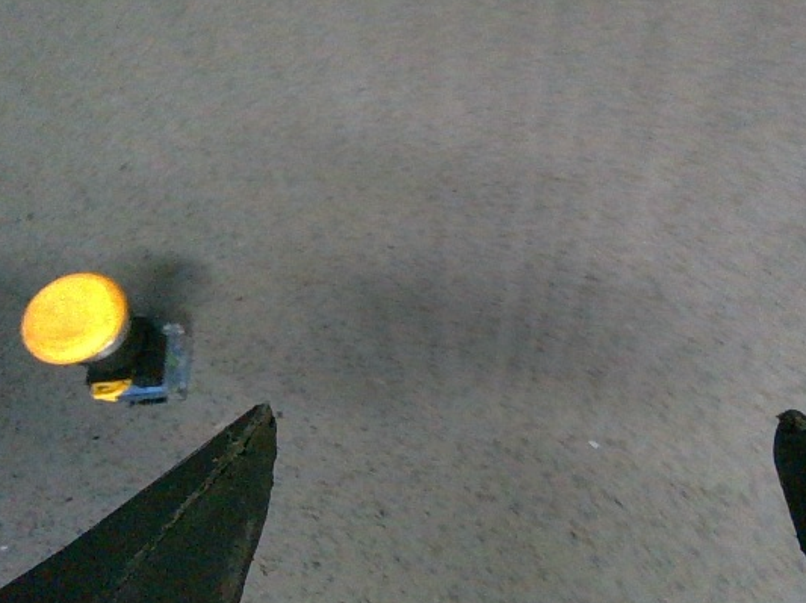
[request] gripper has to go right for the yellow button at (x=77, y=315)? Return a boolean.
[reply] False
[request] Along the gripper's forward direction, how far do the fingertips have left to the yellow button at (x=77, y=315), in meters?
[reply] 0.117 meters along the approach axis.
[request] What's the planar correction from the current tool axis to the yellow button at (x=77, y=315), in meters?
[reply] The gripper should go 0.161 meters to the left and 0.053 meters down.
